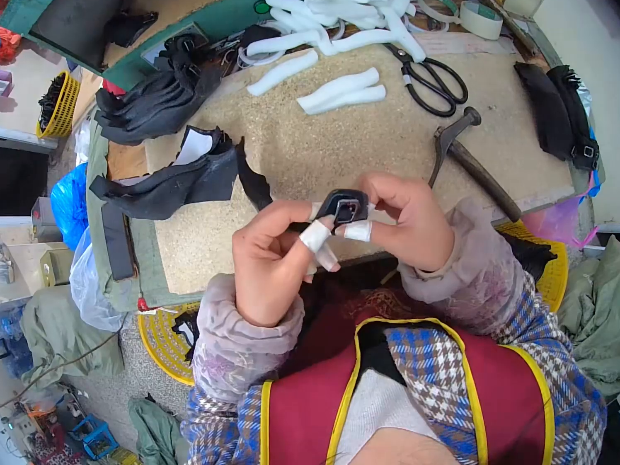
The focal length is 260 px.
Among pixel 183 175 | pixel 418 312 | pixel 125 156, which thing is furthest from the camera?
pixel 125 156

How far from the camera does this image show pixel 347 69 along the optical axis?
1.063ft

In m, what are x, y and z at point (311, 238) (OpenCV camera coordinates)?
(0.001, 0.005, 0.198)

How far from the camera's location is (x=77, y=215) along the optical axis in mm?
595

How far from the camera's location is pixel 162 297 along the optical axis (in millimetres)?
390

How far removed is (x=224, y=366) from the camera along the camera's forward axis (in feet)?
0.664

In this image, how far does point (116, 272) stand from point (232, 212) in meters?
0.289

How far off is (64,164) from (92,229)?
1909mm

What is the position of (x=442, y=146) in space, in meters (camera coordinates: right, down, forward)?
(0.176, -0.113, 0.289)

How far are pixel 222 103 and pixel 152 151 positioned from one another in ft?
0.487

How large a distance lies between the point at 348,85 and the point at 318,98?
47 millimetres

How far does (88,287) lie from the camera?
509 mm

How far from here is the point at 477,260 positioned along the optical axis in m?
0.172

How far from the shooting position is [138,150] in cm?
39.8

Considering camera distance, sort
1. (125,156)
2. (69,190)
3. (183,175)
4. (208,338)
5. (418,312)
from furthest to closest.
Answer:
(69,190) > (125,156) > (183,175) > (418,312) > (208,338)

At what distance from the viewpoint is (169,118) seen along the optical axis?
0.310 m

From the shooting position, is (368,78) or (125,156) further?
(125,156)

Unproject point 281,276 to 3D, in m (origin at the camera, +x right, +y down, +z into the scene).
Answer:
(-0.022, 0.034, 0.192)

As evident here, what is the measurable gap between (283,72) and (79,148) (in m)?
0.754

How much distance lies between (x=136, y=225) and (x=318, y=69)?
0.414 meters

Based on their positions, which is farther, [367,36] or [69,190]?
[69,190]

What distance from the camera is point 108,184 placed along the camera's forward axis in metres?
0.256
